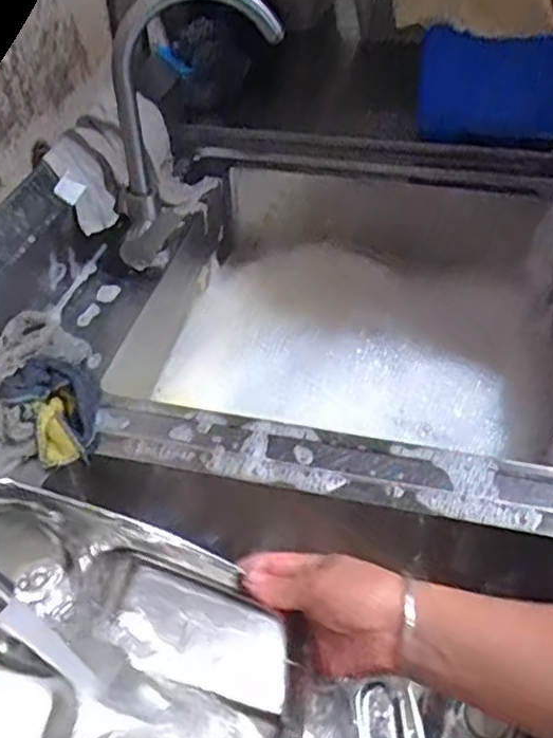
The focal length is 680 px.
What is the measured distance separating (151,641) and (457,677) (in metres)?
0.18

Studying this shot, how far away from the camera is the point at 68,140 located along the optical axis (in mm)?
799

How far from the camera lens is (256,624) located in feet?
1.40

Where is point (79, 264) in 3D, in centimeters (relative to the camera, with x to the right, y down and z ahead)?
(-23.9, -12.7, 82.8)

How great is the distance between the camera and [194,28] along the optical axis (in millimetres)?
1105

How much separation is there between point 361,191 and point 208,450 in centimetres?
56.2

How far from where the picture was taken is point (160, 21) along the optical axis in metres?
1.19

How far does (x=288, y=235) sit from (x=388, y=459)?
57.9 centimetres

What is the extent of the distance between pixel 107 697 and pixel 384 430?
1.892ft

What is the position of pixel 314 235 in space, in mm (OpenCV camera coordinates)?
(62, -218, 1106)

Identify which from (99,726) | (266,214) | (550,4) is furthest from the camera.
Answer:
(266,214)

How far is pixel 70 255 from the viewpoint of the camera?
799mm

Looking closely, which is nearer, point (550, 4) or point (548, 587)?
point (548, 587)

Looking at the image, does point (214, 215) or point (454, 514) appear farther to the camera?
point (214, 215)

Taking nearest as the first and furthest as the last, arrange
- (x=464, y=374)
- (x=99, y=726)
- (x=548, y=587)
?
(x=99, y=726) → (x=548, y=587) → (x=464, y=374)

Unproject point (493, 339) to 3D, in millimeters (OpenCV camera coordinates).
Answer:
(338, -45, 1059)

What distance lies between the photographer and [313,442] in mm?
652

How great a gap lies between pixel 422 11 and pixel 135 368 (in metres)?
0.61

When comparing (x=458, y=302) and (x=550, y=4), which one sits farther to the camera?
(x=458, y=302)

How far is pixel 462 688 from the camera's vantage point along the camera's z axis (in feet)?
1.32

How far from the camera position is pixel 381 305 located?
1.14m

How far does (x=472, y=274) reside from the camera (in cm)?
103.6

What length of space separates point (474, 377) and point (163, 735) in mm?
642
